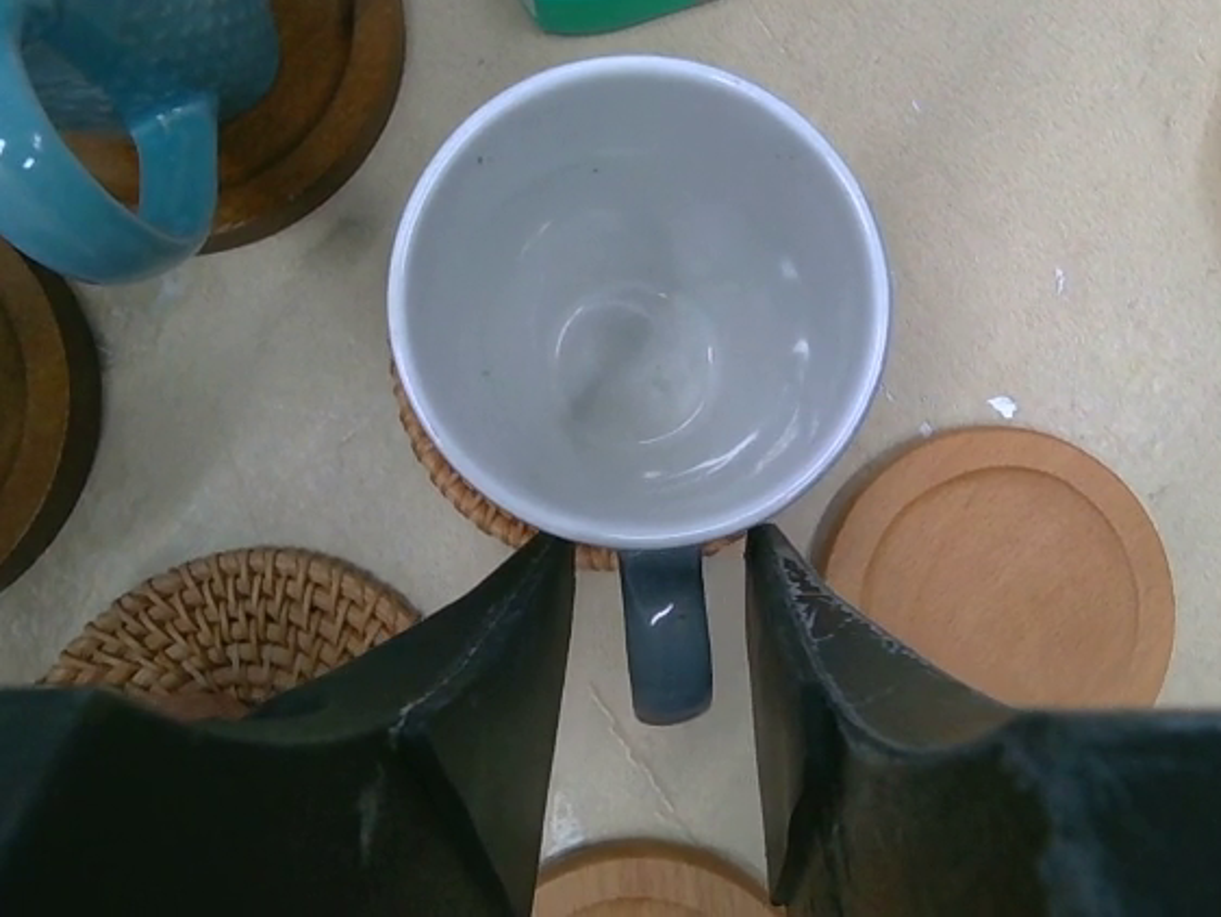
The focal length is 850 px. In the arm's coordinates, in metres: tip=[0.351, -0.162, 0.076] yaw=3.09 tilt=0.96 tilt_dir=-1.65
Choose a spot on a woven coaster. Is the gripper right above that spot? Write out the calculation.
Woven coaster: at (244, 624)
Spot straight below the gripper: (659, 545)
Error right in the picture ≈ -0.094 m
Error up in the picture ≈ -0.021 m
Picture right, in the arm's axes = (cos(yaw), sin(yaw)) = (cos(3.09), sin(3.09)) = (-0.999, 0.052)
Picture up, in the arm's axes = (-sin(yaw), cos(yaw)) = (-0.052, -0.999)
Move = error right × picture right + error up × picture up = -0.094 × (-0.999, 0.052) + (-0.021) × (-0.052, -0.999) = (0.095, 0.016) m
New position = tip + move = (0.351, -0.162) + (0.095, 0.016) = (0.446, -0.146) m
Length of the move = √(0.095² + 0.016²) = 0.096 m
Lined up (within 0.02 m)? 0.096 ≥ 0.02, so no
